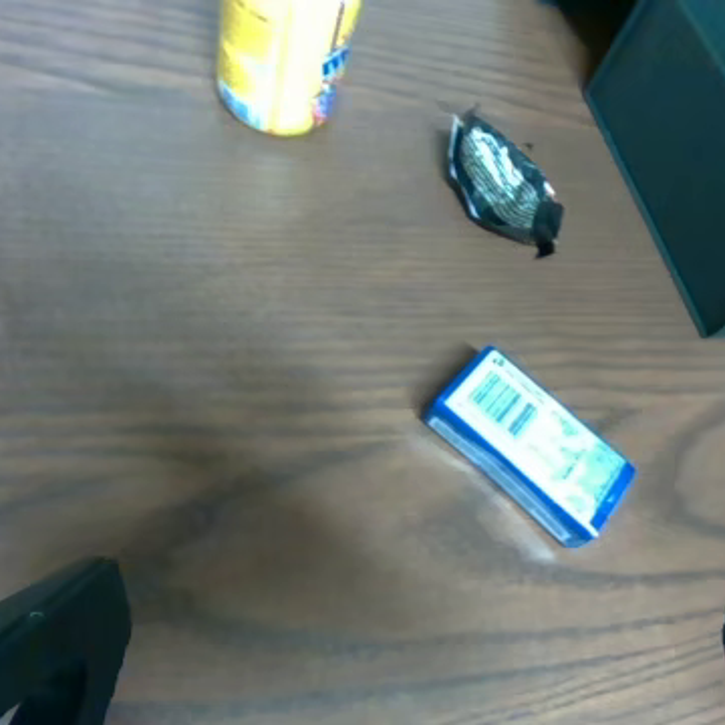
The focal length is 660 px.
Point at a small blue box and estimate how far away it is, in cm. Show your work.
Position in the image: (566, 476)
Opposite edges: (455, 378), (609, 515)
Span in the image = √((609 − 455)² + (515 − 378)²) = 206 px
Real span ≈ 7.5 cm
Distance = focal length × real span / span in the image = 660 × 7.5 / 206 = 24.0 cm
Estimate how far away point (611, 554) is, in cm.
25.7
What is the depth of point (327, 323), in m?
0.268
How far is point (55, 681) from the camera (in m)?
0.081
